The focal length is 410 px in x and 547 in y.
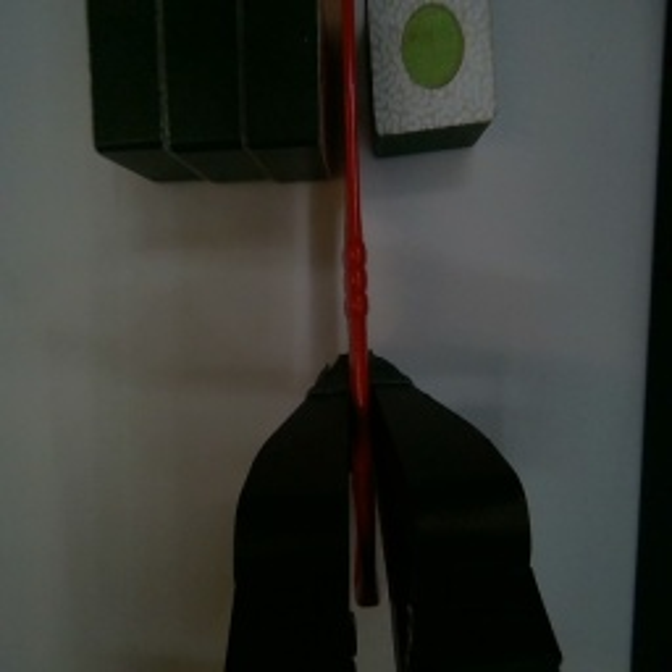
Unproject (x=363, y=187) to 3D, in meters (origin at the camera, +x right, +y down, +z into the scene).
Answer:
(0.009, -0.039, 0.142)

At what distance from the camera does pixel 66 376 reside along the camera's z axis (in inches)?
6.04

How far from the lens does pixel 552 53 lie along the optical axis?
136 mm

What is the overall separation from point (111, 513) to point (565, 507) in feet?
0.559

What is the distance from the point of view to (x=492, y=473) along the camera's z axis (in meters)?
0.076

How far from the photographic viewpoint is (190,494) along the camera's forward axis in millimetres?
155

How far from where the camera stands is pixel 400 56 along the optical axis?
0.385ft

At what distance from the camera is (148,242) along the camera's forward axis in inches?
5.82

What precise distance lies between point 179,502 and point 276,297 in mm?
70

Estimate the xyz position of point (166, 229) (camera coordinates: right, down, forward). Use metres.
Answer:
(-0.062, -0.029, 0.147)

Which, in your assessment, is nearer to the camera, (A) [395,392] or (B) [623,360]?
(A) [395,392]

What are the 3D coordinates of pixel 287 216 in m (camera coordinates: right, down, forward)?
(-0.018, -0.032, 0.145)

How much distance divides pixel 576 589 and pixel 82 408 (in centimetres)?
19.1

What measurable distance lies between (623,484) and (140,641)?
0.617 feet

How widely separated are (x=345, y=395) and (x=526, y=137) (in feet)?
0.302

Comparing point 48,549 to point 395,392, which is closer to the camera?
point 395,392

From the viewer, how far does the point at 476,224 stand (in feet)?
0.464

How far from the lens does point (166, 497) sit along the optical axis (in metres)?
0.155

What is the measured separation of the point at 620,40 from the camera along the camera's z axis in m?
0.134

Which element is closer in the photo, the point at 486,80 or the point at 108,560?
the point at 486,80

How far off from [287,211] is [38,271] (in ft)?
0.312
